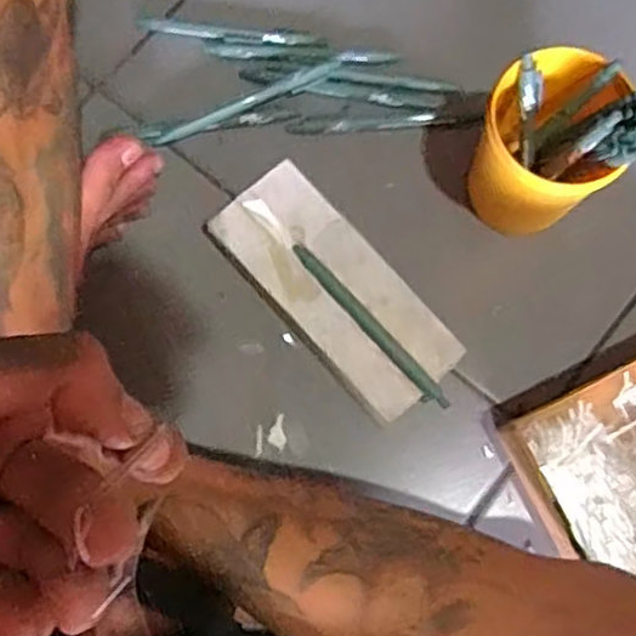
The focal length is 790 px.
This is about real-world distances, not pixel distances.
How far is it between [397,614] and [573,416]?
0.684 ft

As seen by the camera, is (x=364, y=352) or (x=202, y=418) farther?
(x=202, y=418)

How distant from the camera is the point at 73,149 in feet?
1.560

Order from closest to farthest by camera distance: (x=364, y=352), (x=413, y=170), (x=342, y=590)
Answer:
(x=342, y=590), (x=364, y=352), (x=413, y=170)

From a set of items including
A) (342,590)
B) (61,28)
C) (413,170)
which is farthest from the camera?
(413,170)

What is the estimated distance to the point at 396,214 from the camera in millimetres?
578

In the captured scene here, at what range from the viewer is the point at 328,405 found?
60.4 cm

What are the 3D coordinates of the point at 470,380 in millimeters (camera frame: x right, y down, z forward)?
(107, 44, 555)

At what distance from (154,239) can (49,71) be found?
0.537ft

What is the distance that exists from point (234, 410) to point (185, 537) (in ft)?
0.596

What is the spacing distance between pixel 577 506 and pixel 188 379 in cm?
29.4

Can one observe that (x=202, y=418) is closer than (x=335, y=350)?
No

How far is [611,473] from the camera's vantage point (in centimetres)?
53.1

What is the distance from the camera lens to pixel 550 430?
1.765 feet

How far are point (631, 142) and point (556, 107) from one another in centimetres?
5.8

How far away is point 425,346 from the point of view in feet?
1.684

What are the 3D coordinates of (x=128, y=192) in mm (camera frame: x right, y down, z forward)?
(-125, -83, 525)

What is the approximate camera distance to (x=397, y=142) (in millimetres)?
577

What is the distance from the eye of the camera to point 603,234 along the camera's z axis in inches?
22.43

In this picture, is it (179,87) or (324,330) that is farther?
(179,87)

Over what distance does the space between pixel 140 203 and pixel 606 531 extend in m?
0.384

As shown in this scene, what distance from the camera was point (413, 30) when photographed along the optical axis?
2.071 ft

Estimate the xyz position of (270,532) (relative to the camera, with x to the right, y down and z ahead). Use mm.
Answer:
(-26, 115, 427)
